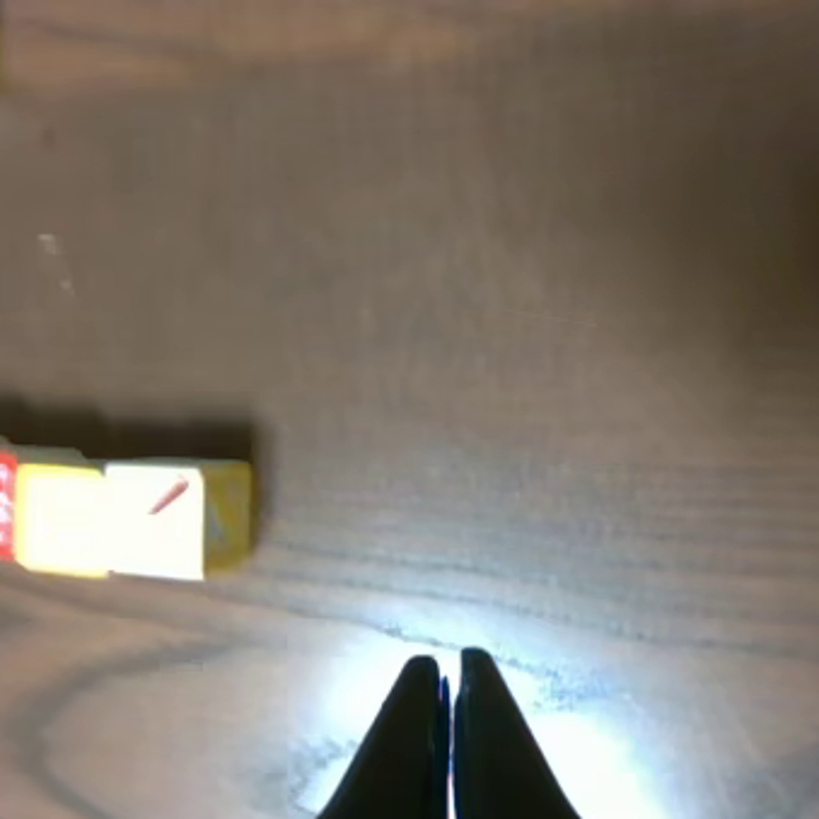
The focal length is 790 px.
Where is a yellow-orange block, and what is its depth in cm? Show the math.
Pixel: (64, 535)
Edges: (61, 467), (61, 573)
Span in pixels = 573 - 467 = 106 px
Real span ≈ 3.1 cm
Depth = focal length · real span / span in pixels = 790 · 3.1 / 106 = 23.1 cm
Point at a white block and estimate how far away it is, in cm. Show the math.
Pixel: (155, 515)
Edges: (154, 465), (154, 576)
Span in pixels = 576 - 465 = 111 px
Real span ≈ 3.1 cm
Depth = focal length · real span / span in pixels = 790 · 3.1 / 111 = 22.1 cm
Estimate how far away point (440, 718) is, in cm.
7.6
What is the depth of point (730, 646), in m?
0.208
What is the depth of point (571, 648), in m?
0.219
